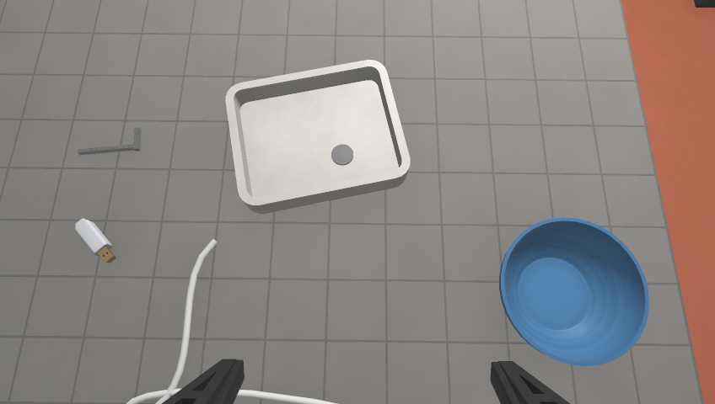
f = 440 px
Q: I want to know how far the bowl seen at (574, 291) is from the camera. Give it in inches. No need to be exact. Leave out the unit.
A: 15
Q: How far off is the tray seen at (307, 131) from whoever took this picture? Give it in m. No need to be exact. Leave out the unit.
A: 0.43
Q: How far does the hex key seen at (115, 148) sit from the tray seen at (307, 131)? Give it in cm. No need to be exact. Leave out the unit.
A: 18
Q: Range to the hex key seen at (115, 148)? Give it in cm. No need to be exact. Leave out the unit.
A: 42
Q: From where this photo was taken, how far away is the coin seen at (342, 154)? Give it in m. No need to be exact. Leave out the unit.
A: 0.42
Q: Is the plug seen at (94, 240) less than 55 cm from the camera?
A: yes
